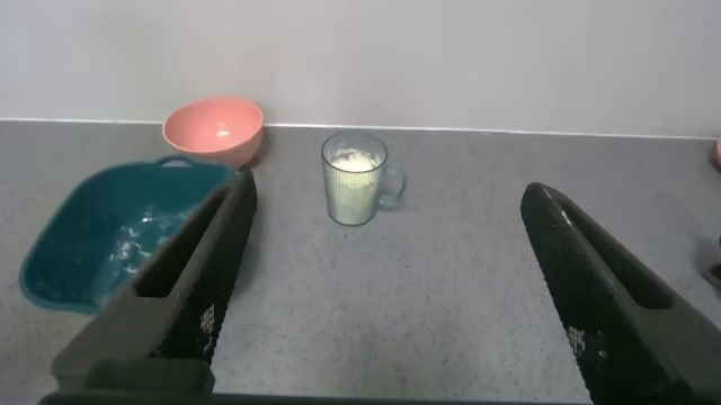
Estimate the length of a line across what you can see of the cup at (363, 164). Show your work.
Physical size ≈ 12.1 cm
Opposite edges: (360, 131), (369, 218)
Size in the image = √((369 − 360)² + (218 − 131)²) = 87 px
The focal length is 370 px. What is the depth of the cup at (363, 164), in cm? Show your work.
Distance from the camera = focal length × physical size ÷ size in the image = 370 × 12.1 ÷ 87 = 51.5 cm
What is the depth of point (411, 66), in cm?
61.5
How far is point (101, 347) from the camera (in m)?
0.066
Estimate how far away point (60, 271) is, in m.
0.391
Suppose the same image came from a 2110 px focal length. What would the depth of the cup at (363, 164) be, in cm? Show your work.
Distance from the camera = focal length × physical size ÷ size in the image = 2110 × 12.1 ÷ 87 = 293.5 cm
